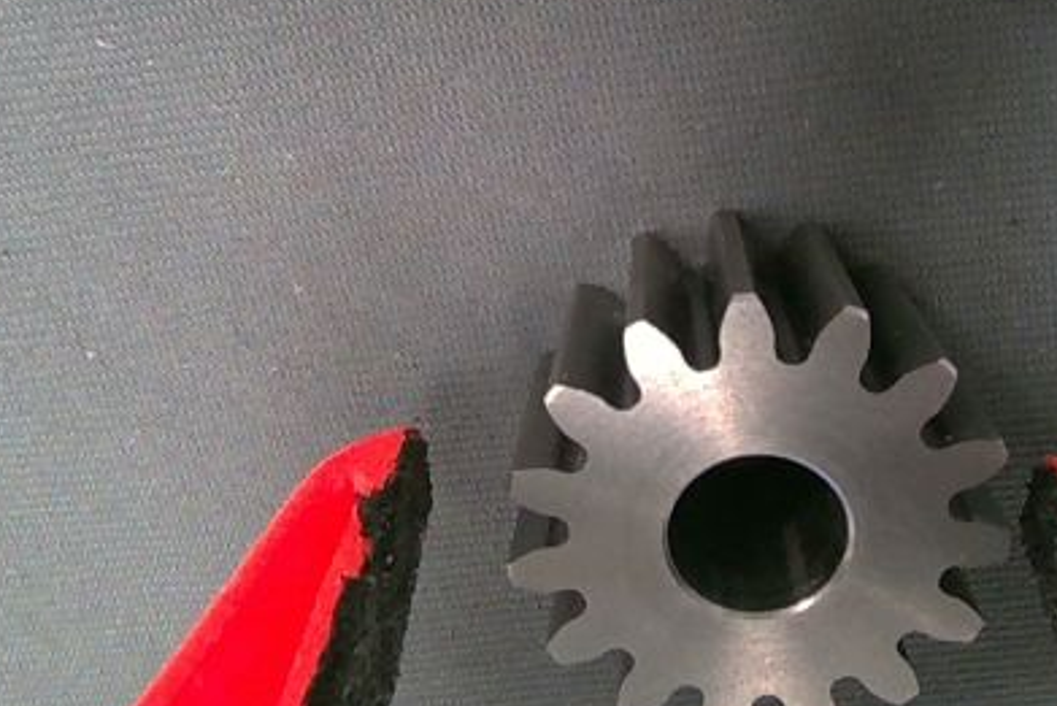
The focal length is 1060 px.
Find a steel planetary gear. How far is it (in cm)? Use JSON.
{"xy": [742, 482], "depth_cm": 10.4}
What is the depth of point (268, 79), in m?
0.101
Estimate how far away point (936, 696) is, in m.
0.120
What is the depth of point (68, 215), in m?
0.106
